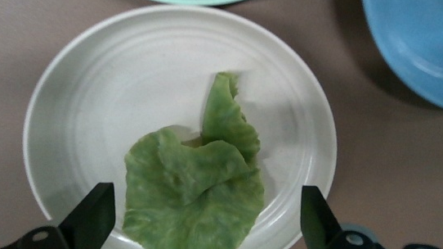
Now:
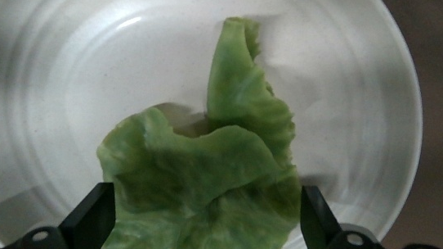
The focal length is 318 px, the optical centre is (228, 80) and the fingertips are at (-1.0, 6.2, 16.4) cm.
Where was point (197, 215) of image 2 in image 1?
[192, 203]
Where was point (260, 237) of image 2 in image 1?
[235, 222]
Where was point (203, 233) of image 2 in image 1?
[195, 218]
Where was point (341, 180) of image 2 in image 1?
[290, 179]
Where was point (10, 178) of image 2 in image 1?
[59, 176]
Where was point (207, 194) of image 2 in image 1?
[200, 187]
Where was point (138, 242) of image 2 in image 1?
[148, 225]
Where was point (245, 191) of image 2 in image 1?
[226, 185]
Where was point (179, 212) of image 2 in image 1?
[180, 201]
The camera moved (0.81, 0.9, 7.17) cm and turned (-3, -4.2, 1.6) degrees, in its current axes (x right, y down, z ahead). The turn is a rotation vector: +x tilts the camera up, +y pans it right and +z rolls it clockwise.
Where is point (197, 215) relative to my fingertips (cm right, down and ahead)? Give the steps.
In image 1: (192, 203)
Lens distortion: small
With the camera's turn undone = (192, 203) rotated by (3, 4.2, -1.6) degrees = (219, 184)
Disparity in y = 184 - 215 = -31 px
Pixels from centre = 184 - 80 = 104 px
Depth = (focal length × move down - pixels from centre × move ahead) / disparity = (318 × 0.9 - 104 × 7.17) / (-31) = (286.2 - 745.68) / (-31) = -459.48 / (-31) = 14.8 cm
Right of the camera = (x - centre x) × depth / focal length = (197 - 228) × 14.8 / 318 = -1.4 cm
Down from the camera = (y - centre y) × depth / focal length = (215 - 80) × 14.8 / 318 = 6.3 cm
From the fingertips = (right, down, depth) - fingertips = (-1.4, 6.3, 14.8) - (-1.0, 6.2, 16.4) = (-0.4, 0.1, -1.6) cm
Is that point where the fingertips would close? yes
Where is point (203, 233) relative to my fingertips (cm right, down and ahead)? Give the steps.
In image 1: (195, 218)
Lens distortion: small
With the camera's turn undone = (195, 218) rotated by (3, 4.2, -1.6) degrees = (222, 199)
Disparity in y = 199 - 233 = -34 px
Pixels from centre = 199 - 80 = 119 px
Depth = (focal length × move down - pixels from centre × move ahead) / disparity = (318 × 0.9 - 119 × 7.17) / (-34) = (286.2 - 853.23) / (-34) = -567.03 / (-34) = 16.7 cm
Right of the camera = (x - centre x) × depth / focal length = (203 - 228) × 16.7 / 318 = -1.3 cm
Down from the camera = (y - centre y) × depth / focal length = (233 - 80) × 16.7 / 318 = 8.0 cm
From the fingertips = (right, down, depth) - fingertips = (-1.3, 8.0, 16.7) - (-1.0, 6.2, 16.4) = (-0.3, 1.8, 0.3) cm
Is that point where the fingertips would close? no
